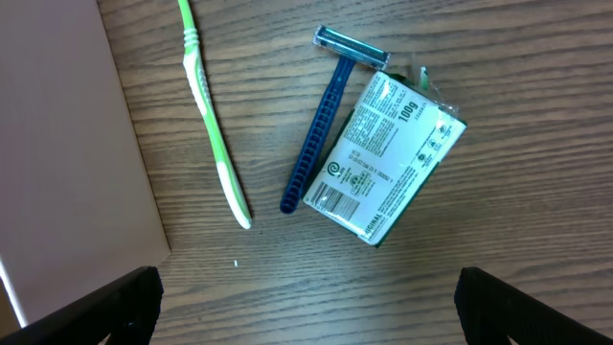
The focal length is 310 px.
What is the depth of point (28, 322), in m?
0.125
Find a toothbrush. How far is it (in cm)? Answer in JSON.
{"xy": [192, 58], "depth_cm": 18.9}
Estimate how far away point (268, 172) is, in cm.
21.0
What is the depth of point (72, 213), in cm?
14.8
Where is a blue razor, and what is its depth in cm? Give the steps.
Position in the image: (354, 51)
Edge pixels: (282, 212), (355, 39)
Size in pixels = √((355 - 282)² + (212 - 39)²) = 188 px
Real size ≈ 11.4 cm
Distance from the camera = focal length × real size / size in pixels = 310 × 11.4 / 188 = 18.8 cm
